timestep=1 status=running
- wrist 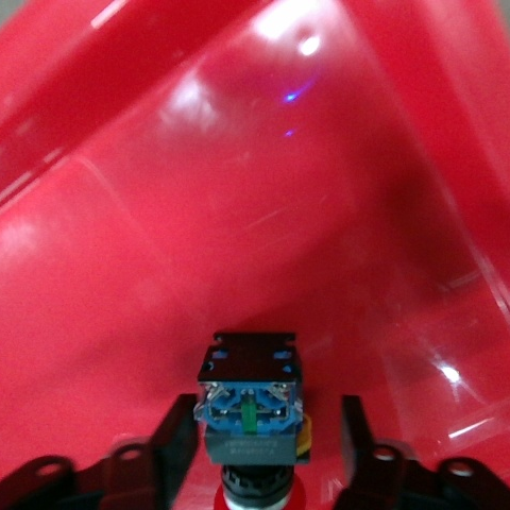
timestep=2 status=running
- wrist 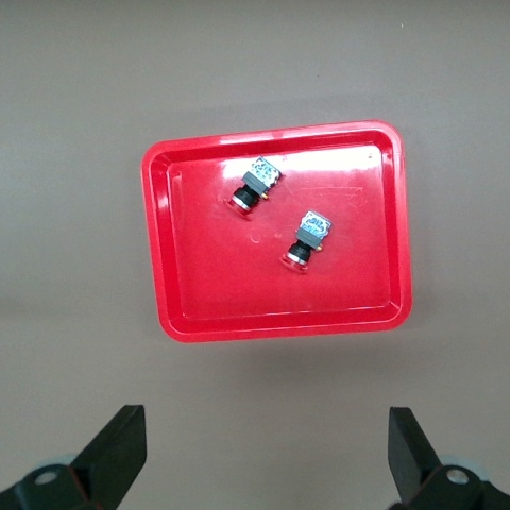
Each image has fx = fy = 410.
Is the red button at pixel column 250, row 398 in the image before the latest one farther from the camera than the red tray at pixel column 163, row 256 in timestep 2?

No.

